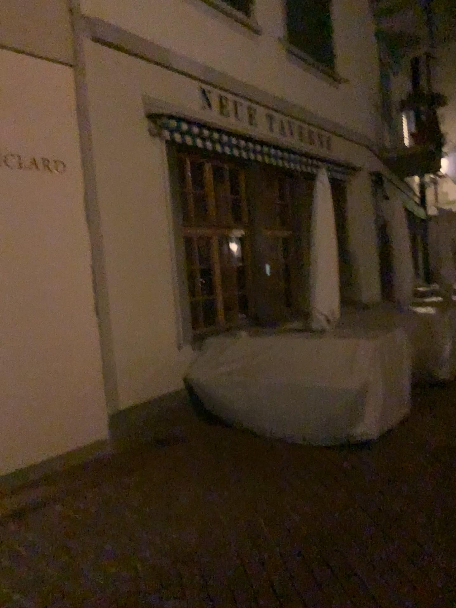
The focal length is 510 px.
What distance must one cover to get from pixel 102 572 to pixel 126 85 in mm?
3912

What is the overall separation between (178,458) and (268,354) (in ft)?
4.06

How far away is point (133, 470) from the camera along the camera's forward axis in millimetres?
3938

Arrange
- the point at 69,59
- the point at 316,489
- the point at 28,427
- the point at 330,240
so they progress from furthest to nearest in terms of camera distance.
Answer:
the point at 330,240, the point at 69,59, the point at 28,427, the point at 316,489

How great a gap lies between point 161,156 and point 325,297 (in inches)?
82.3

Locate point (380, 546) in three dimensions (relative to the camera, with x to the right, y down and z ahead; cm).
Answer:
(85, 138, 282)

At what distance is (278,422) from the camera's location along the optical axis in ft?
14.5

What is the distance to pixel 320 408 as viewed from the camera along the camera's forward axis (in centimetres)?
413

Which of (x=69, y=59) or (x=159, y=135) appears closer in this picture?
(x=69, y=59)

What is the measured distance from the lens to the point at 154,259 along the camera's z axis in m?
4.86

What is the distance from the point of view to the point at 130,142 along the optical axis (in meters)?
4.67

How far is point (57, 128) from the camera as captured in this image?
4.06m

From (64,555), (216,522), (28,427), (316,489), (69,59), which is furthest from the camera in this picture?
(69,59)

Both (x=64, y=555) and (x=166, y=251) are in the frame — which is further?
(x=166, y=251)

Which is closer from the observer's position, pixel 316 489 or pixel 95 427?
pixel 316 489

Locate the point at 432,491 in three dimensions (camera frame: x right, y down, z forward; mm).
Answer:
(1404, 1329, 3486)

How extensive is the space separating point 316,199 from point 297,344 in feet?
4.43

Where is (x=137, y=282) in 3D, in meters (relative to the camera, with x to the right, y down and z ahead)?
(-0.82, -0.13, 4.68)

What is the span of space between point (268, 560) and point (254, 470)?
123cm

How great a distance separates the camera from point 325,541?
2.86 m

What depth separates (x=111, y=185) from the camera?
176 inches

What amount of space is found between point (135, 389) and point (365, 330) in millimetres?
2206

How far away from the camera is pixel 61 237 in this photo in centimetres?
408
